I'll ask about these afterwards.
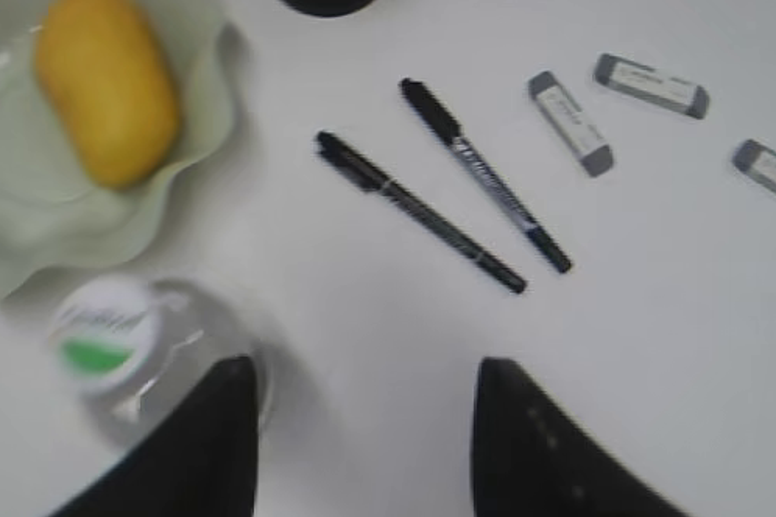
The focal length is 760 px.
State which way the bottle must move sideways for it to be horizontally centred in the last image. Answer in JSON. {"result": "right"}
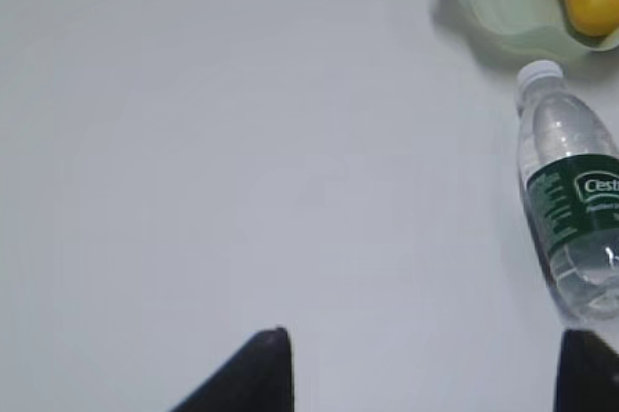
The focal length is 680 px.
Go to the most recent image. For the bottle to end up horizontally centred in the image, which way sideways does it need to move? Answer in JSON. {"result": "left"}
